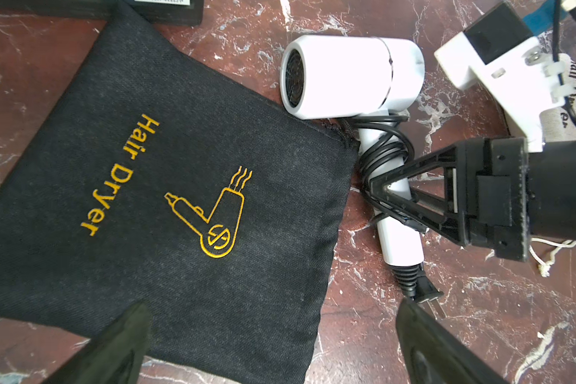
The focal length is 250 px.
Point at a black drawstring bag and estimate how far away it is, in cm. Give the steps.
Location: (146, 185)
Edges: (21, 156), (338, 234)
Size in the image = sqrt((338 - 21)^2 + (234 - 156)^2) = 326 px
Real size ≈ 23.9 cm
Depth = focal length * real size / size in the image = 250 * 23.9 / 326 = 18.3 cm
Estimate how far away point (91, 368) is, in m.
0.066
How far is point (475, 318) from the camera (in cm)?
26.3
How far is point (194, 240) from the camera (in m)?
0.193
